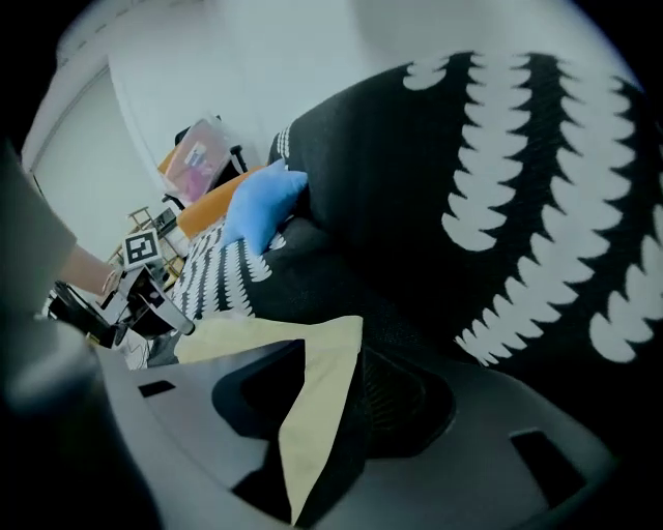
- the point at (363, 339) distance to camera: 7 inches
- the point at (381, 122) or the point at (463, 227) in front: the point at (463, 227)
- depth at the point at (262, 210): 14 inches
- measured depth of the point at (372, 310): 8 inches
